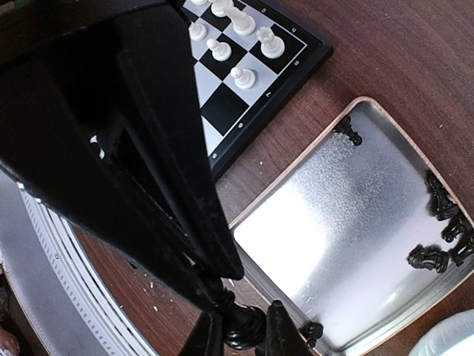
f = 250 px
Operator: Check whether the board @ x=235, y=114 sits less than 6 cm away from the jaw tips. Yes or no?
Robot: no
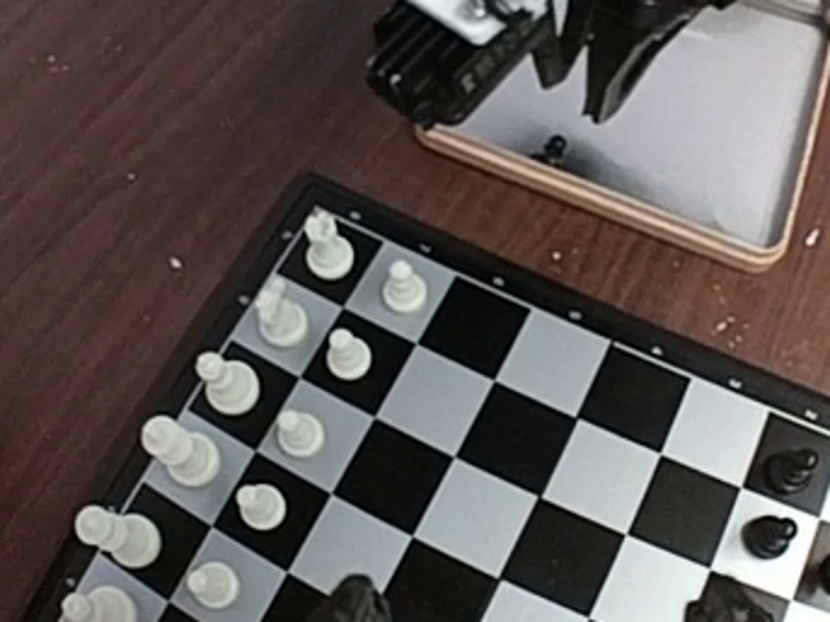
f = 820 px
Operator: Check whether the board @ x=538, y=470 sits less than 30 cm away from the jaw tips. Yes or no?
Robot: yes
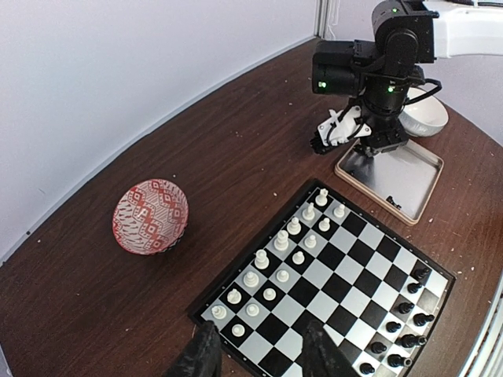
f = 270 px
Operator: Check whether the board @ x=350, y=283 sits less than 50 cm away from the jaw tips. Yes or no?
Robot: yes
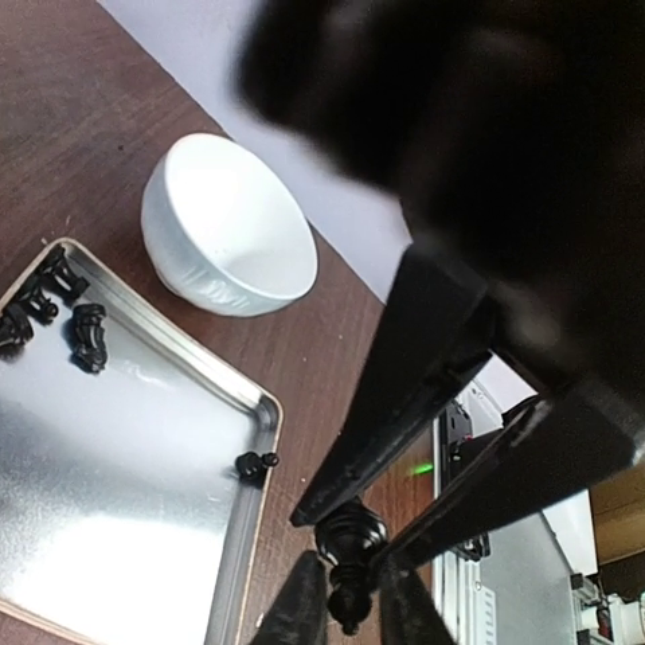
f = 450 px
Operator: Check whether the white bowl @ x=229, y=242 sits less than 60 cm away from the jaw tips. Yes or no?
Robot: yes
